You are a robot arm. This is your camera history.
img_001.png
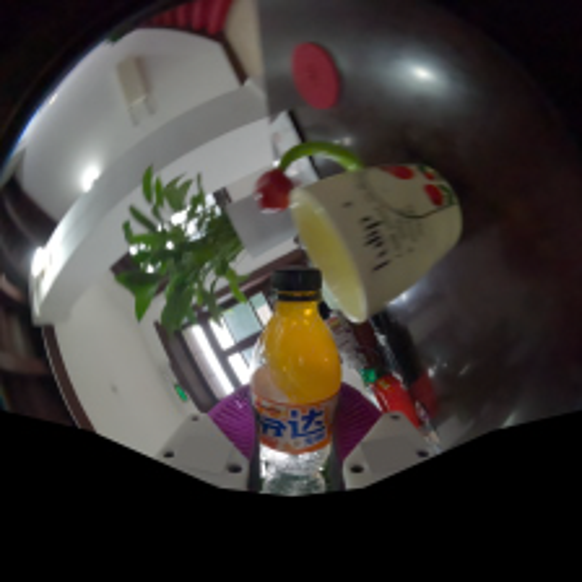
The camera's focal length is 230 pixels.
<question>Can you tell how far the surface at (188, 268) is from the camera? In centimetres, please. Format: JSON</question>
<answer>{"estimate_cm": 55}</answer>
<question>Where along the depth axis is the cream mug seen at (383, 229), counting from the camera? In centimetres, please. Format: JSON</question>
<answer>{"estimate_cm": 10}</answer>
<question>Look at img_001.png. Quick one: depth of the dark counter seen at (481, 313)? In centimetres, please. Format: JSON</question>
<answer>{"estimate_cm": 13}</answer>
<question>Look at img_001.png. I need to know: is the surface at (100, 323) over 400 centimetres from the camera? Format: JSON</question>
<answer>{"estimate": false}</answer>
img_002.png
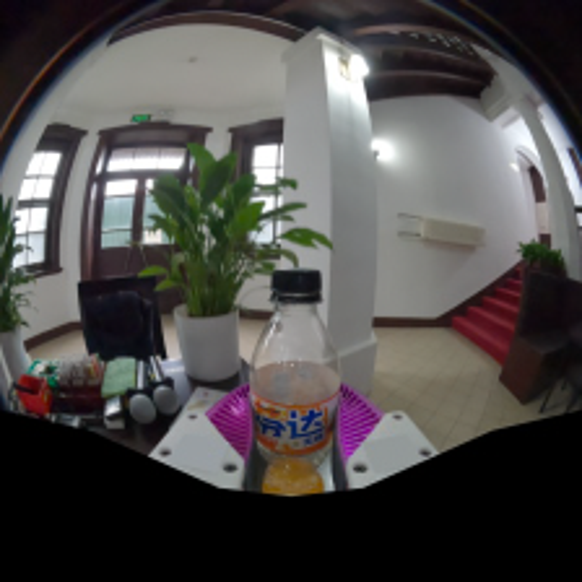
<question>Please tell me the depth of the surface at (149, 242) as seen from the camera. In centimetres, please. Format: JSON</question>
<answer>{"estimate_cm": 291}</answer>
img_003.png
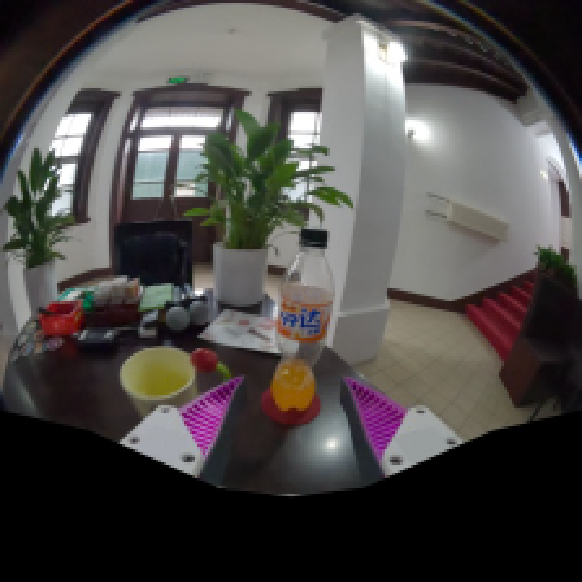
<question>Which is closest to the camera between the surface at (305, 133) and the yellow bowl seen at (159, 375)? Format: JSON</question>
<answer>{"estimate": "yellow bowl seen at (159, 375)"}</answer>
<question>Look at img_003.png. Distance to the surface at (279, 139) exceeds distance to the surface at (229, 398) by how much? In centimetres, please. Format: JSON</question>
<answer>{"estimate_cm": 290}</answer>
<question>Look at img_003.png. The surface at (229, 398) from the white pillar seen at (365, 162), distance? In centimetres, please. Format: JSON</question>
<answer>{"estimate_cm": 121}</answer>
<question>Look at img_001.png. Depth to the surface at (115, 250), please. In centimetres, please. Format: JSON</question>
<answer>{"estimate_cm": 114}</answer>
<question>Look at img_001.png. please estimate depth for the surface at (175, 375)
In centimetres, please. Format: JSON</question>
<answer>{"estimate_cm": 319}</answer>
